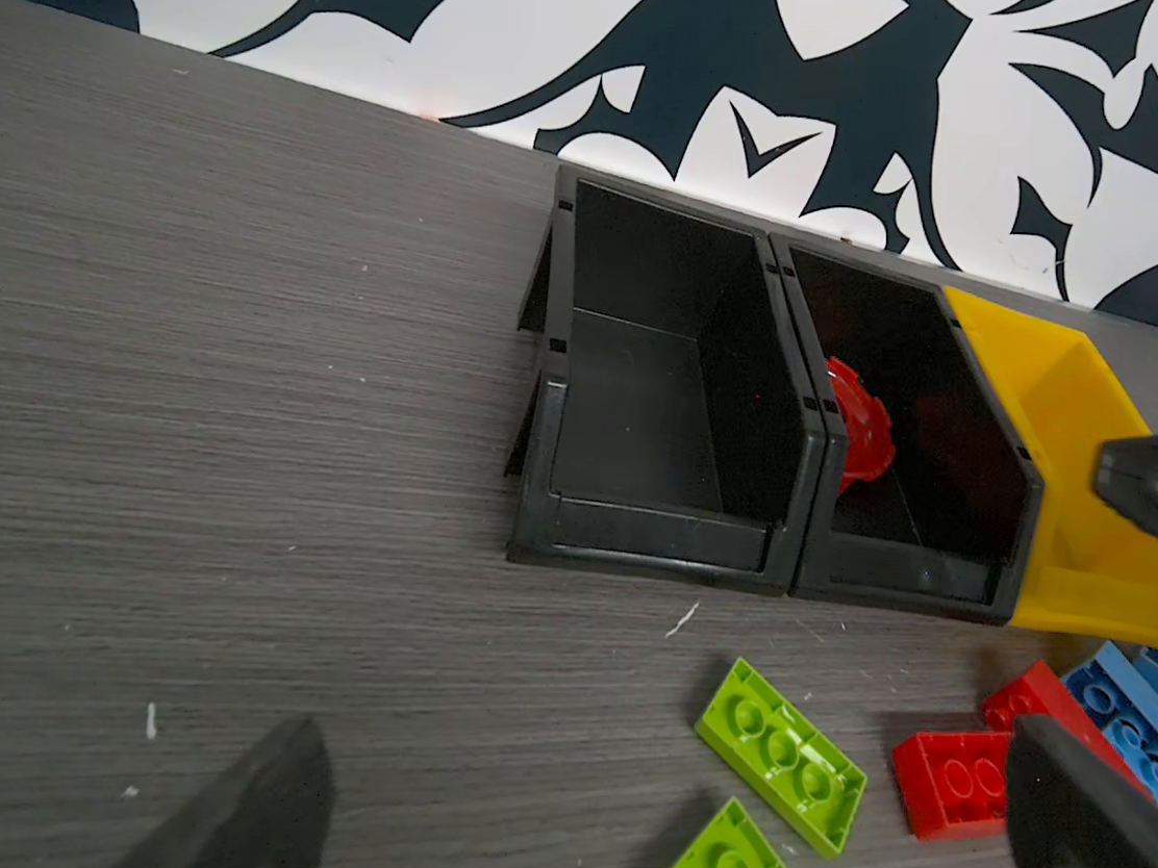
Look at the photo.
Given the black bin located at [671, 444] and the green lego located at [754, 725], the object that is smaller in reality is the green lego.
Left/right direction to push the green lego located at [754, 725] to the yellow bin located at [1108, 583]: right.
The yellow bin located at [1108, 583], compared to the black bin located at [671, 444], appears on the right side in the image.
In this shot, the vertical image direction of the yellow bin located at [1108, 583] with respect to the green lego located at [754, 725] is up.
